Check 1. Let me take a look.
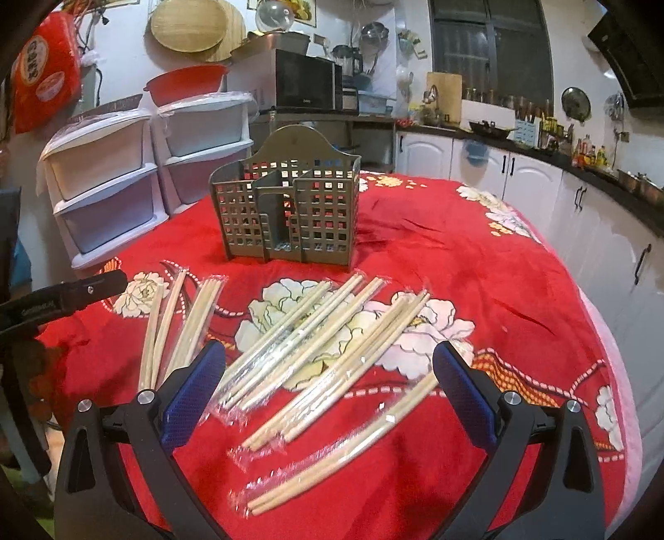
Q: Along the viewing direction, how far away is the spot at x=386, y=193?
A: ~20.3 inches
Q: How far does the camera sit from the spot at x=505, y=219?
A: ~16.9 inches
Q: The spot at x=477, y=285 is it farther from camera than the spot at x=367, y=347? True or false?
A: true
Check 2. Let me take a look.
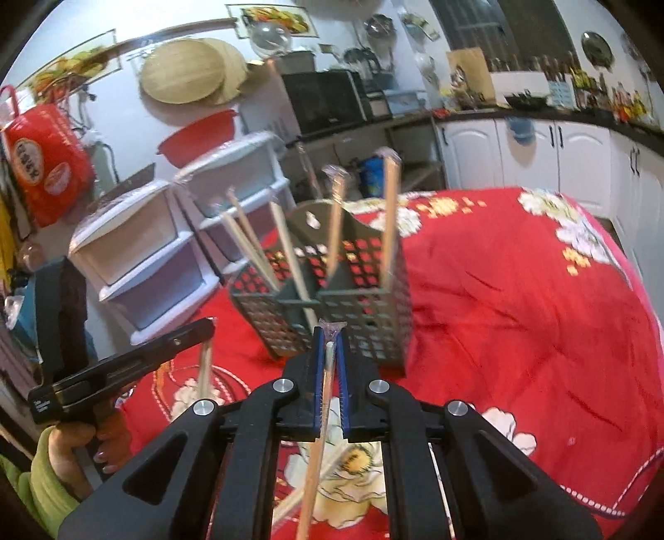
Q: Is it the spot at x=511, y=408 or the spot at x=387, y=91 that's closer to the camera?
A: the spot at x=511, y=408
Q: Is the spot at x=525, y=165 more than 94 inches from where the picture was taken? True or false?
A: false
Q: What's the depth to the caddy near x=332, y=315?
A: ~8.9 inches
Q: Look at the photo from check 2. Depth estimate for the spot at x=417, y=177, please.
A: ~52.4 inches
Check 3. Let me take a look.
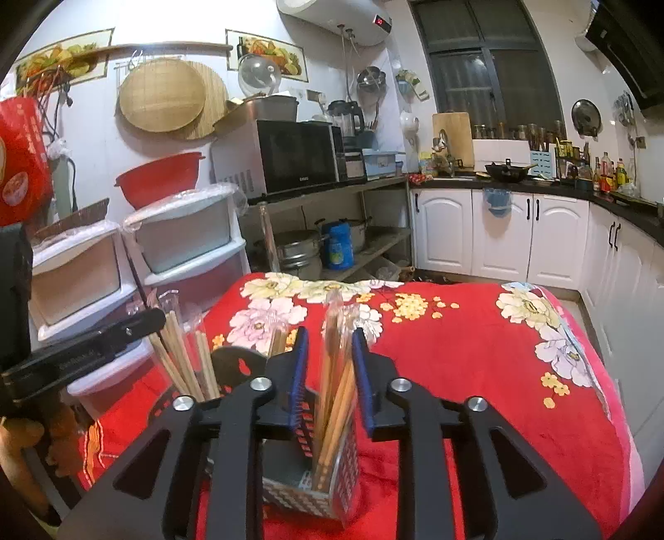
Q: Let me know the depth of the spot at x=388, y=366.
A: ~3.6 inches
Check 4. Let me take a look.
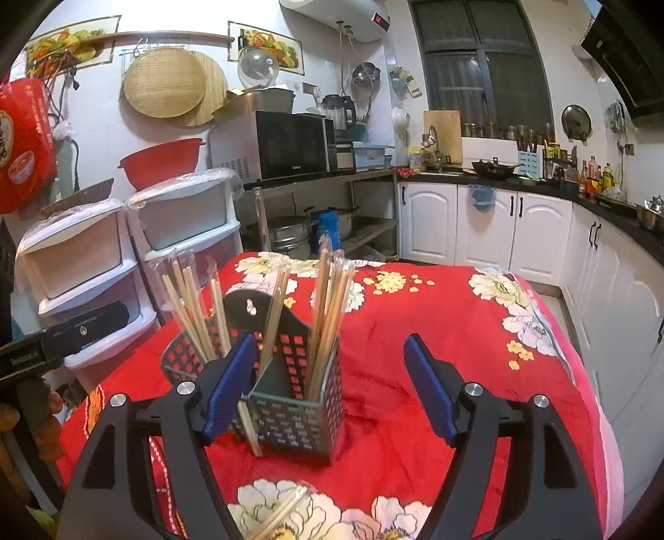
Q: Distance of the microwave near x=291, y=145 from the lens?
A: ~34.7 inches
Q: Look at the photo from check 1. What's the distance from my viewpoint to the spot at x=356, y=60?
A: ~41.5 inches
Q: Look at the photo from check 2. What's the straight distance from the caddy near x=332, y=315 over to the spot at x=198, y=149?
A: ~28.0 inches
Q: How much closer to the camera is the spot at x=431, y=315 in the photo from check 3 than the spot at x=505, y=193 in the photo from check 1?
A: 37.1 inches
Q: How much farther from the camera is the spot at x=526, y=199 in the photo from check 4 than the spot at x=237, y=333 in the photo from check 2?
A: 31.2 inches
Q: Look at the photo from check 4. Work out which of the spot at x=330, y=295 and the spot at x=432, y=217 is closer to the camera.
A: the spot at x=330, y=295
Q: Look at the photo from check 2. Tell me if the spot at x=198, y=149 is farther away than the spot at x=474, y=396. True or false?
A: true
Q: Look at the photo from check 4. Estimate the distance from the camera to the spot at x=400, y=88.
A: ~67.3 inches
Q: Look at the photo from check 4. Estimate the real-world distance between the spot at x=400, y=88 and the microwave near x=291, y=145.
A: ~61.9 inches
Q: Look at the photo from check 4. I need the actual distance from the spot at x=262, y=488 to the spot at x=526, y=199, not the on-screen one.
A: ~68.9 inches
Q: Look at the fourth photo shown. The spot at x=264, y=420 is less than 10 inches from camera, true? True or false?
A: true
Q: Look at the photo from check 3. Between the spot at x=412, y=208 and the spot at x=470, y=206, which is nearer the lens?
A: the spot at x=470, y=206
